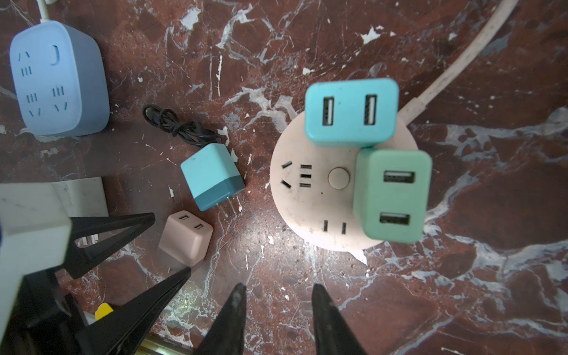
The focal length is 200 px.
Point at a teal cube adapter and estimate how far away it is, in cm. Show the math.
Pixel: (393, 174)
Edges: (387, 240), (395, 150)
Apparent size = sqrt((395 - 387)**2 + (240 - 150)**2) = 90 px
Real size ~ 3.9 cm
Depth = focal length * real size / apparent size = 200 * 3.9 / 90 = 8.7 cm
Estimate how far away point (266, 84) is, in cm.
17.3
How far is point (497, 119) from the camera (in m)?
0.135
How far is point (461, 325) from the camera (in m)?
0.157
